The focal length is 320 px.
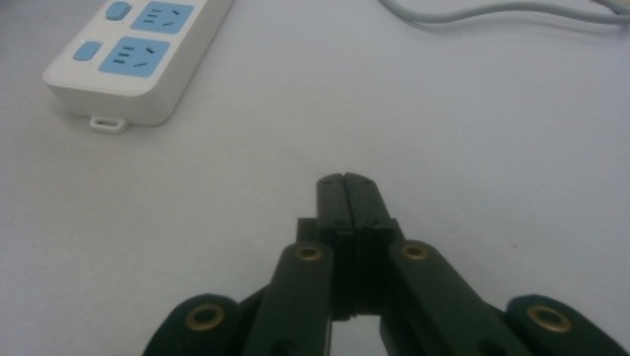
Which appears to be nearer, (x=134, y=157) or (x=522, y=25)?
(x=134, y=157)

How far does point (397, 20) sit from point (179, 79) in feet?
0.614

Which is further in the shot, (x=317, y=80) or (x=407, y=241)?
(x=317, y=80)

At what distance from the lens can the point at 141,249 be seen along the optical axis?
16.8 cm

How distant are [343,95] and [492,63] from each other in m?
0.125

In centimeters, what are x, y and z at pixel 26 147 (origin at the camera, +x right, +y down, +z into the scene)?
(-17.9, -1.9, 19.9)

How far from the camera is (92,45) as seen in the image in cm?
20.7

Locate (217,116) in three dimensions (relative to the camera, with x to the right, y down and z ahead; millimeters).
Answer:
(-65, -41, 216)

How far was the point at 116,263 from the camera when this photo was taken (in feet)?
0.539

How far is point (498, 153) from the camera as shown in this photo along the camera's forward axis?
0.207 meters

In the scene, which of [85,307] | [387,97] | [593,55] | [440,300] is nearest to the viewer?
[440,300]

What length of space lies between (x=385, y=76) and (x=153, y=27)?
16.5 centimetres

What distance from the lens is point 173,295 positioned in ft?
0.516

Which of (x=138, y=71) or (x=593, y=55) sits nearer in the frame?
(x=138, y=71)

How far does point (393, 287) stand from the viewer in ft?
0.228

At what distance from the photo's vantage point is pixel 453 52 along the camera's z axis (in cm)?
25.7

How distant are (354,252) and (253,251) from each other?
101mm

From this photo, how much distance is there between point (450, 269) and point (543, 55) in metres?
0.276

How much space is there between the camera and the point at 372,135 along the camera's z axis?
212 millimetres

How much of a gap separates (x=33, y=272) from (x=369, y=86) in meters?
0.226

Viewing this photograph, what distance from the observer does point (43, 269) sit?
16.2 centimetres

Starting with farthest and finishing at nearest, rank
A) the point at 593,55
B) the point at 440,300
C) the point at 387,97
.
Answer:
the point at 593,55
the point at 387,97
the point at 440,300

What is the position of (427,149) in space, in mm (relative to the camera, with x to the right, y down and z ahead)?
(72, -18, 208)
